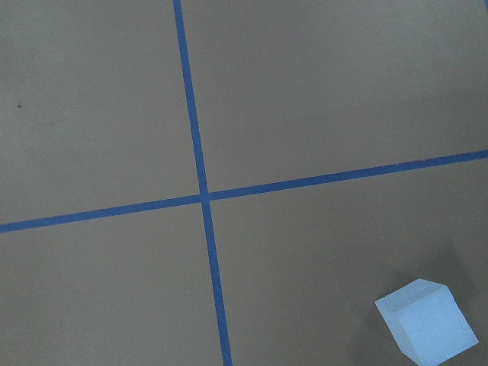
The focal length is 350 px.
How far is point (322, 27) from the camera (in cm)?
45.0
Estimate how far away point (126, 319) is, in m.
0.41
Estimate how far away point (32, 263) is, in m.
0.42
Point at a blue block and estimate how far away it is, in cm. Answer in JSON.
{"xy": [431, 331], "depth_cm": 33.7}
